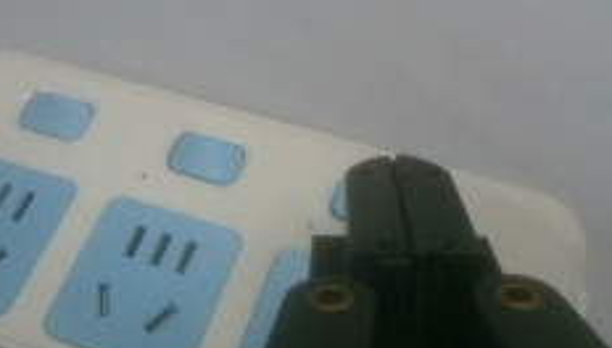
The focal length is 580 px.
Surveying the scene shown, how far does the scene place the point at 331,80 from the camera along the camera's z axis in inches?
7.42

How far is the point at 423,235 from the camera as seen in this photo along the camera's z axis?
8.3 centimetres

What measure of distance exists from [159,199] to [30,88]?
0.166 feet

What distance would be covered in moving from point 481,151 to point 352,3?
7.1 cm

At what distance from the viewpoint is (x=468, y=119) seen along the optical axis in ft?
0.589

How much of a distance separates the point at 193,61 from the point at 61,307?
9.5 centimetres

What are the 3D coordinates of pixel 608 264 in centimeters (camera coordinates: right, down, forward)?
(8.5, 2.6, 15.6)

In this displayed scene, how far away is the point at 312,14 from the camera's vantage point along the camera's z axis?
20.1cm

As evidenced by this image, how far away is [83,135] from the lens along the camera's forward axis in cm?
14.7

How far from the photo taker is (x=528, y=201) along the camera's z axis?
0.134m

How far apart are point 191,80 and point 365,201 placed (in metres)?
0.113

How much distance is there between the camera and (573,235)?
12.9 centimetres

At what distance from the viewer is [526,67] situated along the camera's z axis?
0.188 meters

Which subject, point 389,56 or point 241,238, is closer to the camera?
point 241,238

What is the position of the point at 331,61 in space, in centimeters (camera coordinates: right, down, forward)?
(0.9, -3.8, 19.2)

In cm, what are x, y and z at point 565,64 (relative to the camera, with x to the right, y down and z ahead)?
(8.8, -3.7, 18.8)

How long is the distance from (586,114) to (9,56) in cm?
17.3

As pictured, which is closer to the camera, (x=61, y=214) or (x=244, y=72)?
(x=61, y=214)

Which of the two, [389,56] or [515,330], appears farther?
[389,56]

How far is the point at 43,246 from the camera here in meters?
0.134

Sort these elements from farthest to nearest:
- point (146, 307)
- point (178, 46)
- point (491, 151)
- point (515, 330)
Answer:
point (178, 46)
point (491, 151)
point (146, 307)
point (515, 330)

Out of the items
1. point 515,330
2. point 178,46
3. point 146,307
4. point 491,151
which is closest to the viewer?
point 515,330

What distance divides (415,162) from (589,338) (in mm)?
56
